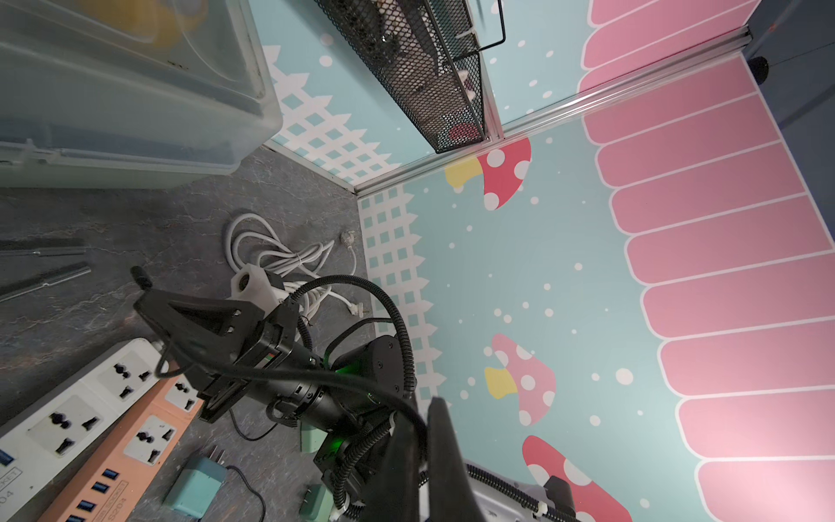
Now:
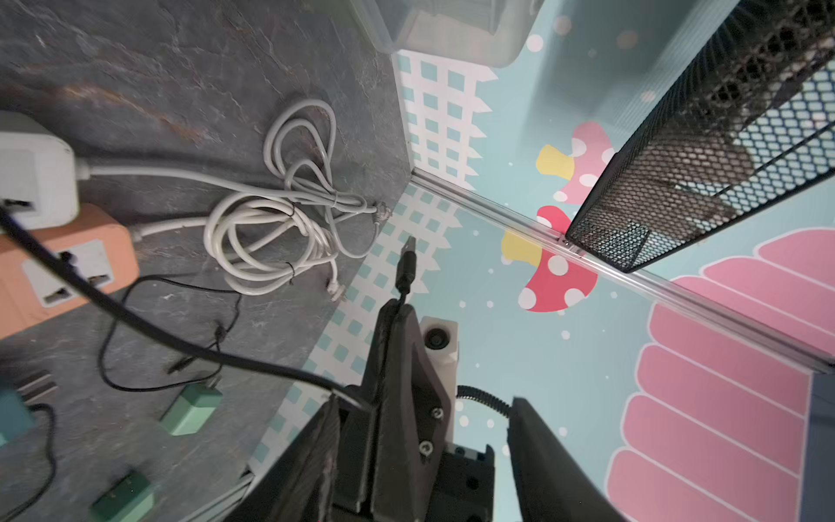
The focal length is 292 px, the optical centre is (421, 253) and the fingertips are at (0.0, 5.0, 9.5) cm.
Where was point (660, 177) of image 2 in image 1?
[414, 88]
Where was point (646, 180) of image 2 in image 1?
[413, 95]
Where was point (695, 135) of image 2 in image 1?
[389, 66]
